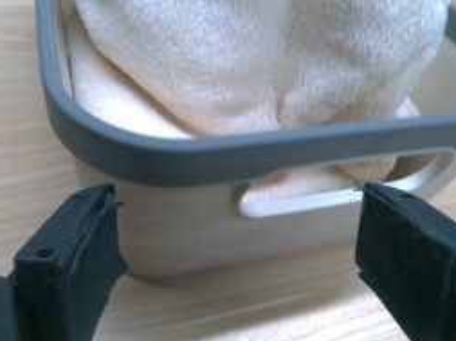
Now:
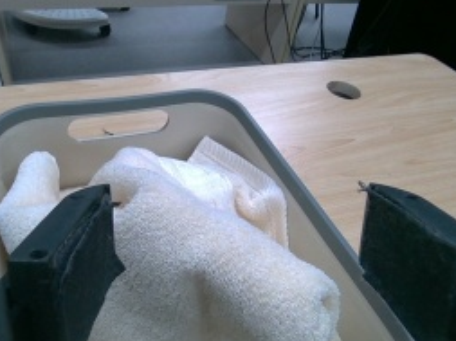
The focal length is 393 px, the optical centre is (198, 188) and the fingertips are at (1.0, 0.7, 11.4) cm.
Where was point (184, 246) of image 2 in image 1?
out of view
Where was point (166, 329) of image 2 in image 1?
[246, 18]
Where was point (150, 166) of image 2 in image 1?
out of view
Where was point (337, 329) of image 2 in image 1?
[415, 98]
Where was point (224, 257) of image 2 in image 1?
out of view
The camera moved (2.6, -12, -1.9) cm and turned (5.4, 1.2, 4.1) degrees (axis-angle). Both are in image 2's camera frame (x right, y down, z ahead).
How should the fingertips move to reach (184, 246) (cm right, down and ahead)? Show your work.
Same point in image 1: out of view, so can't triangulate
Depth: about 16.6 cm
Right of the camera = (x - centre x) * depth / focal length = (184 - 198) * 16.6 / 393 = -0.6 cm
Down from the camera = (y - centre y) * depth / focal length = (246 - 188) * 16.6 / 393 = 2.4 cm
From the fingertips = (right, down, depth) - fingertips = (-0.6, 2.4, 16.6) - (1.0, 0.7, 11.4) = (-1.6, 1.7, 5.2) cm
Between the fingers? no
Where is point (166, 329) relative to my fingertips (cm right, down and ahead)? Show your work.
Same point in image 1: (246, 18)
Lens distortion: small
Corrected for the turn = (246, 18) rotated by (-5.4, -1.2, -4.1) degrees = (226, 58)
Disparity in y = 58 - 329 = -271 px
Pixels from centre = 58 - 188 = -130 px
Depth = (focal length * move down - pixels from centre * move ahead) / disparity = (393 * (-12) - (-130) * (-1.9)) / (-271) = (-4716 - 247) / (-271) = -4963 / (-271) = 18.3 cm
Right of the camera = (x - centre x) * depth / focal length = (166 - 198) * 18.3 / 393 = -1.5 cm
Down from the camera = (y - centre y) * depth / focal length = (329 - 188) * 18.3 / 393 = 6.6 cm
From the fingertips = (right, down, depth) - fingertips = (-1.5, 6.6, 18.3) - (1.0, 0.7, 11.4) = (-2.5, 5.9, 6.9) cm
Between the fingers? no
